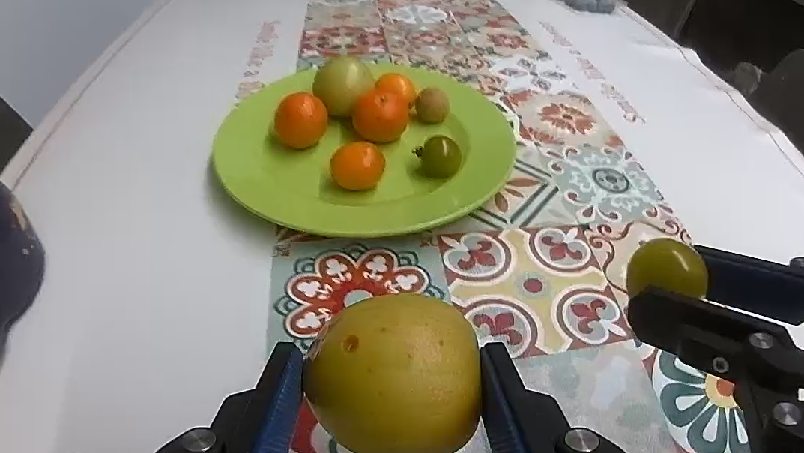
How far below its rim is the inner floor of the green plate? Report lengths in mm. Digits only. 16
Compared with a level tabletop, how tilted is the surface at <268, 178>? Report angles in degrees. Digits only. 21
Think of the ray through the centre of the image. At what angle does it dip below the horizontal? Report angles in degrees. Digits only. 45
